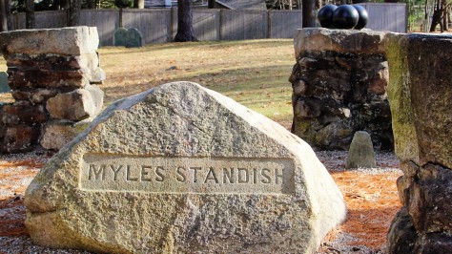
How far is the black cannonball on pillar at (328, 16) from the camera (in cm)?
881.2
